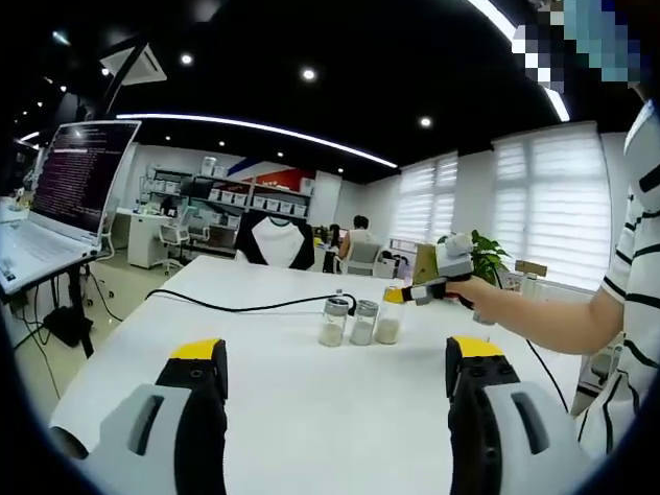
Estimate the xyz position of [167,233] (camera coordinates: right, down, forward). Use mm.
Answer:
(-2340, -192, 2521)

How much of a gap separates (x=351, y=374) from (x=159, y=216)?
352.0 centimetres

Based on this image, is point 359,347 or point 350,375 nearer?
point 350,375

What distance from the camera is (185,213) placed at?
2.58m

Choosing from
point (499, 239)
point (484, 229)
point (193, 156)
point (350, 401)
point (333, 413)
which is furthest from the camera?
point (193, 156)

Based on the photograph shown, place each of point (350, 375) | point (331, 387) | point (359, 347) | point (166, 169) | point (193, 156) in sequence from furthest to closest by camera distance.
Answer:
point (193, 156), point (166, 169), point (359, 347), point (350, 375), point (331, 387)

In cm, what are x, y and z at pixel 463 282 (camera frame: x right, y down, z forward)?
(23.0, 6.2, 32.8)

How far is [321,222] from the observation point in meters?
5.41

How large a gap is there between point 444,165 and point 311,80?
8.254ft

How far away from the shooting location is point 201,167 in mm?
4440

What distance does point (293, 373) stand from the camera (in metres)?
0.29

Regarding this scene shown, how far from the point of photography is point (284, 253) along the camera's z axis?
1202 millimetres

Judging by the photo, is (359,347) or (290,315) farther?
(290,315)

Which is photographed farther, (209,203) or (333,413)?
(209,203)

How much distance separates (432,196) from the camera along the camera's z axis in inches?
134.62

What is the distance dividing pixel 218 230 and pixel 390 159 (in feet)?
13.37

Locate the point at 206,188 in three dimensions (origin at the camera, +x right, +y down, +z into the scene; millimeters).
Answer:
(-2077, -974, 3160)

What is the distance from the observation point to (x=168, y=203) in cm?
386.6

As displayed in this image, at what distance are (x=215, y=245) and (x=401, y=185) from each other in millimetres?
4263

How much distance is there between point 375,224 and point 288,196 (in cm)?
217.7

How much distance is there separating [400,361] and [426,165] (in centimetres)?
409.0

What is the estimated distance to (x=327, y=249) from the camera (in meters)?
3.13

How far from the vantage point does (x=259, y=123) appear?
3.15 m
